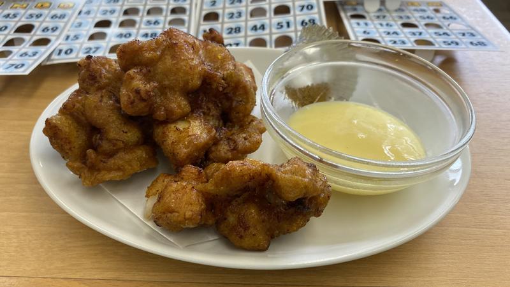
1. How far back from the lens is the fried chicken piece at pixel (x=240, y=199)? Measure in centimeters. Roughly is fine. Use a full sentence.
Looking through the camera, the fried chicken piece at pixel (x=240, y=199) is about 24 cm away.
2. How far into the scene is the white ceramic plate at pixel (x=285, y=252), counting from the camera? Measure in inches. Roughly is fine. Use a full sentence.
From where the picture was taken, the white ceramic plate at pixel (x=285, y=252) is about 9 in away.
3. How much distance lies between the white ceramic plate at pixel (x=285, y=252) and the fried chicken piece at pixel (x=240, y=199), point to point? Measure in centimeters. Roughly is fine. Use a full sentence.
The vector from the white ceramic plate at pixel (x=285, y=252) to the fried chicken piece at pixel (x=240, y=199) has a length of 3 cm.
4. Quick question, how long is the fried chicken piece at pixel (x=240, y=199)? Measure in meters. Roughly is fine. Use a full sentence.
Measured along its longest side, the fried chicken piece at pixel (x=240, y=199) is about 0.07 m.
